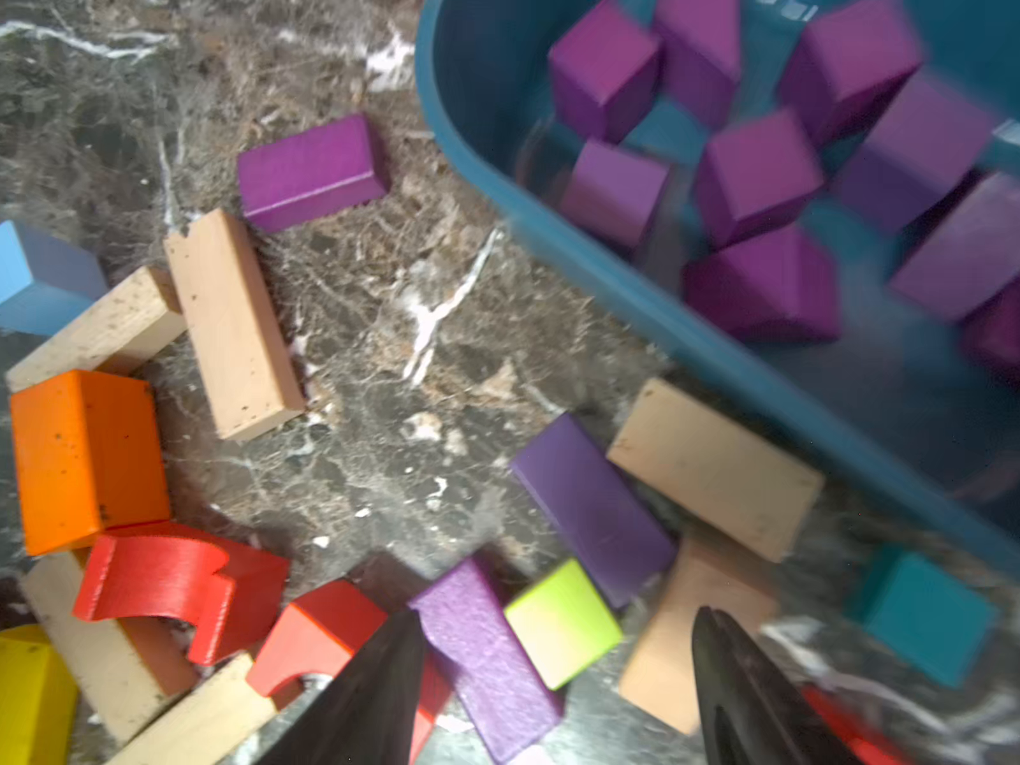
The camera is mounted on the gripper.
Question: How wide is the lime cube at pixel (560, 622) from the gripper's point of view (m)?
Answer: 0.031 meters

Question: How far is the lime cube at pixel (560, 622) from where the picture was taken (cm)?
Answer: 14.8 centimeters

